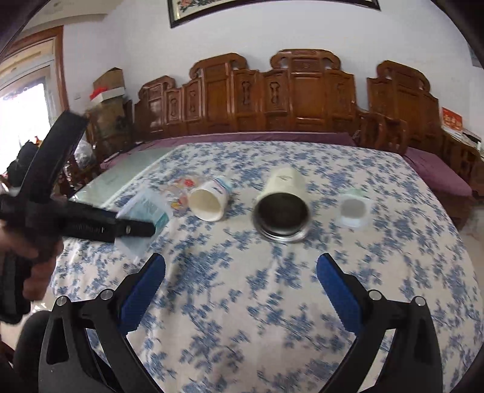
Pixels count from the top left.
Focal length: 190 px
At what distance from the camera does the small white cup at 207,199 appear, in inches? 13.4 inches.
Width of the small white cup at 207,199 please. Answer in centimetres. 7.0 centimetres.
